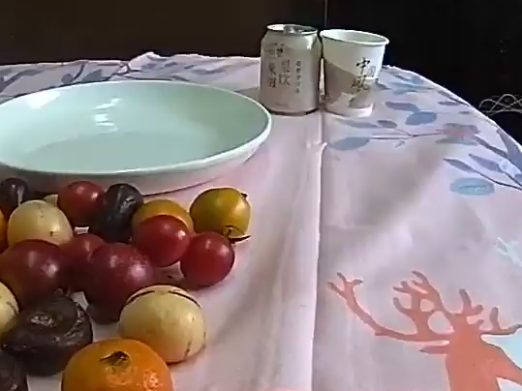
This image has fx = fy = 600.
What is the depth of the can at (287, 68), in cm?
63.1
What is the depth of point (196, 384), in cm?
26.3
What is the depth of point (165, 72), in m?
0.745
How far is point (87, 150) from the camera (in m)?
0.507
